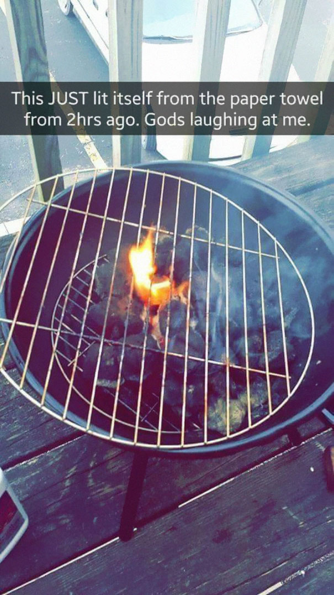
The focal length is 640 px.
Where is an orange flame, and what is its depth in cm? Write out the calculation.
Pixel: (148, 273)
Edges: (139, 244), (157, 305)
Apparent span = √((157 − 139)² + (305 − 244)²) = 64 px
True span ≈ 8.6 cm
Distance = focal length × true span ÷ apparent span = 640 × 8.6 ÷ 64 = 86.0 cm
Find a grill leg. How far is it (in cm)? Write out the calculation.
Pixel: (133, 495)
Edges: (123, 540), (141, 452)
Apparent span = √((141 − 123)² + (540 − 452)²) = 90 px
True span ≈ 10.9 cm
Distance = focal length × true span ÷ apparent span = 640 × 10.9 ÷ 90 = 77.5 cm
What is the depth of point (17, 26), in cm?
91.9
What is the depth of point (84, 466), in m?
0.89
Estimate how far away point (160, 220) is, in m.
0.98
